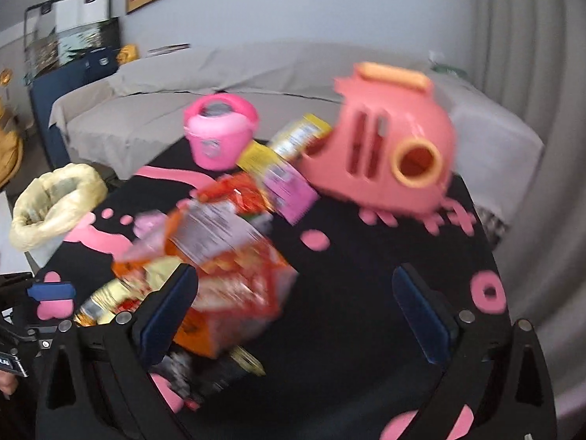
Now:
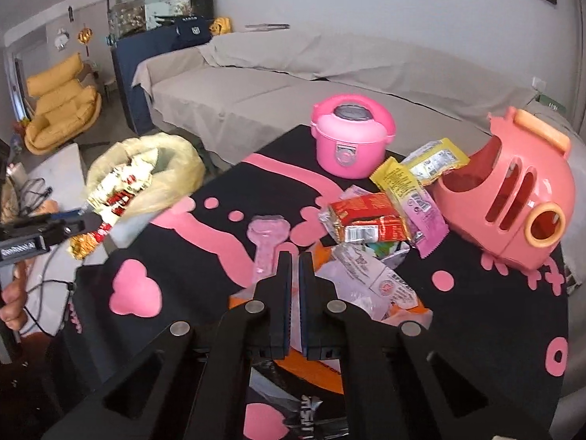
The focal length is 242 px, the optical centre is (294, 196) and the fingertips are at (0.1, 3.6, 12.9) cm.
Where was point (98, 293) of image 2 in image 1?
[28, 307]
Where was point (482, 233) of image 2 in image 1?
[350, 187]
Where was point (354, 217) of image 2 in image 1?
[210, 197]
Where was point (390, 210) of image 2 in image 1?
[248, 185]
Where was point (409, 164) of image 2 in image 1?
[274, 145]
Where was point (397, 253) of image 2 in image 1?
[258, 222]
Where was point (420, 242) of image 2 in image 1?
[283, 208]
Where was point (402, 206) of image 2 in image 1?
[262, 180]
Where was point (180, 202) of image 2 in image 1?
[83, 218]
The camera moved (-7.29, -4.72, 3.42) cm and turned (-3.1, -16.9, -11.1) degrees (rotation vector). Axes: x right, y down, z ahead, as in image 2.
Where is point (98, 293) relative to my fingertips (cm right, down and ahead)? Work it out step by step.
Same point in image 1: (28, 307)
Lens distortion: too large to triangulate
Depth by eye ≈ 20.0 cm
Right of the camera ≈ -23.6 cm
Down from the camera ≈ 11.6 cm
Offset = (right, down, depth) - fingertips = (-23.6, 11.6, 20.0) - (0.1, 3.6, 12.9) = (-23.7, 8.0, 7.1) cm
Between the fingers? no
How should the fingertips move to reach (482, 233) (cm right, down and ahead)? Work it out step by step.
Same point in image 1: (350, 187)
Lens distortion: too large to triangulate
Depth by eye ≈ 22.1 cm
Right of the camera ≈ 22.3 cm
Down from the camera ≈ 4.3 cm
Offset = (right, down, depth) - fingertips = (22.3, 4.3, 22.1) - (0.1, 3.6, 12.9) = (22.2, 0.7, 9.2) cm
Between the fingers? no
